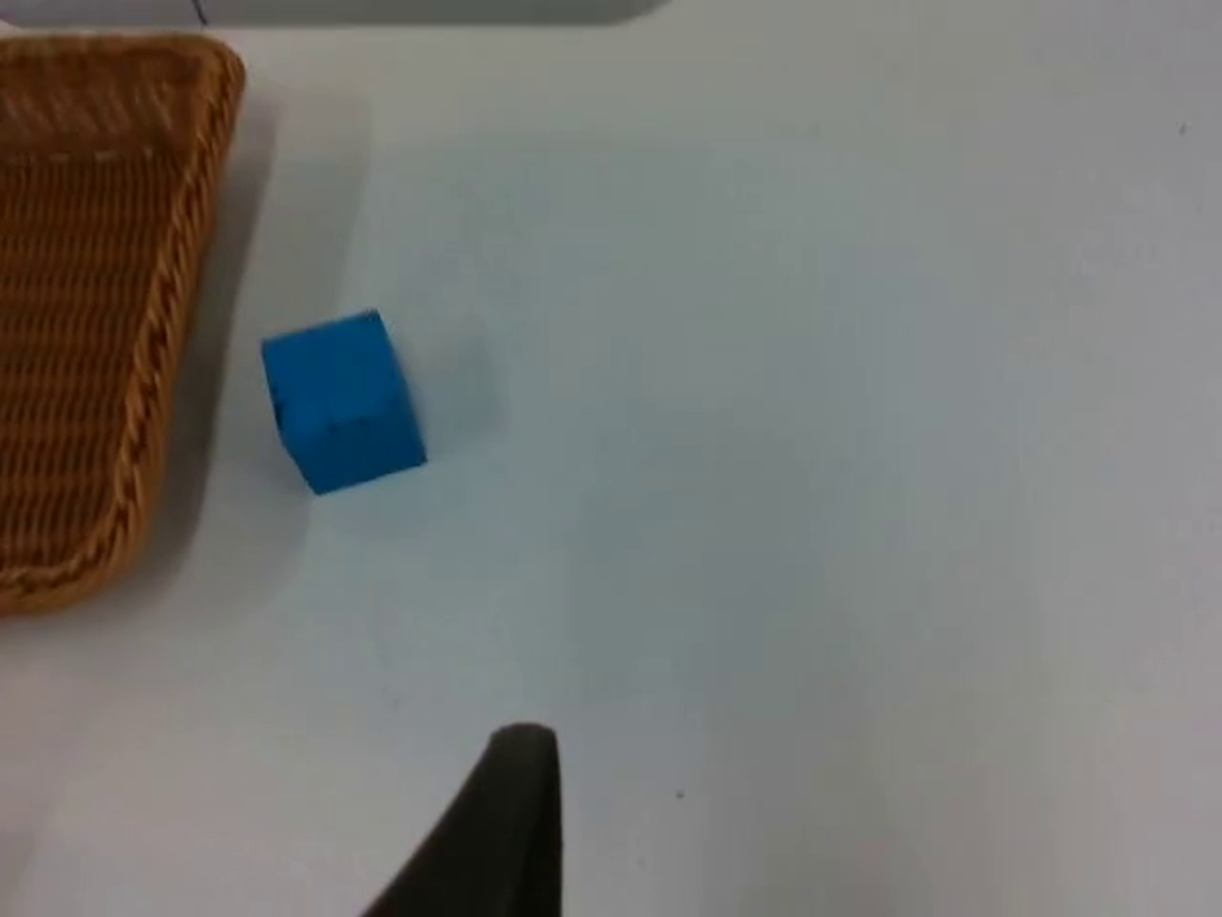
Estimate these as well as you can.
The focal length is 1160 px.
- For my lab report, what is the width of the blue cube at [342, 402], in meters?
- The blue cube at [342, 402]: about 0.052 m.
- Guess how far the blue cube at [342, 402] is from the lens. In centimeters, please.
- Roughly 45.4 cm.
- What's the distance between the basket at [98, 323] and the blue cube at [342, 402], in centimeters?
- I'd say 14.9 cm.
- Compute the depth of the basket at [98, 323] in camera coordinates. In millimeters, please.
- Close to 525 mm.
